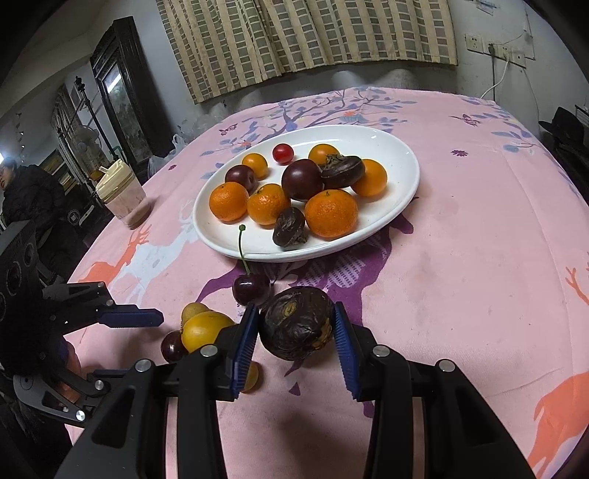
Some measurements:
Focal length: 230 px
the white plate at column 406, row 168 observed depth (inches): 8
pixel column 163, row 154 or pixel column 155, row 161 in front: pixel column 155, row 161
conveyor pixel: can't see any conveyor
